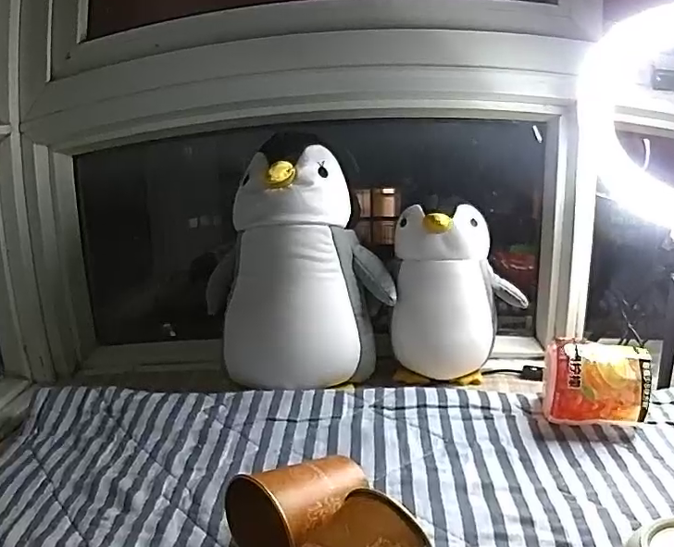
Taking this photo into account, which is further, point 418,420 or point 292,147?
point 292,147

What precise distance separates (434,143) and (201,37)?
319mm

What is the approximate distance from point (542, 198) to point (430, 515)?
458 mm

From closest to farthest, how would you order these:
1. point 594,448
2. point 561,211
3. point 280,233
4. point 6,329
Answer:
point 594,448 < point 280,233 < point 561,211 < point 6,329

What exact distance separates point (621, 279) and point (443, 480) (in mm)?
410

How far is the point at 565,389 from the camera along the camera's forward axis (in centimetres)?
48.4

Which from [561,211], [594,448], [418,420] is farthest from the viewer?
[561,211]

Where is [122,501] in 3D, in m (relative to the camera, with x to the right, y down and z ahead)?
(-0.190, 0.181, 0.436)

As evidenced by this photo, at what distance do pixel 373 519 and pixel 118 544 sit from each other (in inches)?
8.58

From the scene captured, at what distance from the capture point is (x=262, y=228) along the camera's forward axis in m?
0.619

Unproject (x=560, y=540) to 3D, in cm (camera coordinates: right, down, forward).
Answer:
(15.9, 18.6, 35.0)

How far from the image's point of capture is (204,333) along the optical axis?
804 mm

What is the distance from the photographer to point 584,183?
2.096 feet

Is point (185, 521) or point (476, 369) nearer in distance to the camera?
point (185, 521)

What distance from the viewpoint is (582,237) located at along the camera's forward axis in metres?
0.658

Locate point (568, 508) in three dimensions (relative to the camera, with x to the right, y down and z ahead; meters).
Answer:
(0.178, 0.176, 0.383)

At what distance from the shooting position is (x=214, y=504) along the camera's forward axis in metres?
0.427

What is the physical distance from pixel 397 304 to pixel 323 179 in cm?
16.7

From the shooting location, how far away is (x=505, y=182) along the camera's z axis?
704 millimetres

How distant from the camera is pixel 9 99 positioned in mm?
663

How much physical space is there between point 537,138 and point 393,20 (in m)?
0.232

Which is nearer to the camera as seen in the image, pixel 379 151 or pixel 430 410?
pixel 430 410

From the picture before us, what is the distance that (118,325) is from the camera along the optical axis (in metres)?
0.819
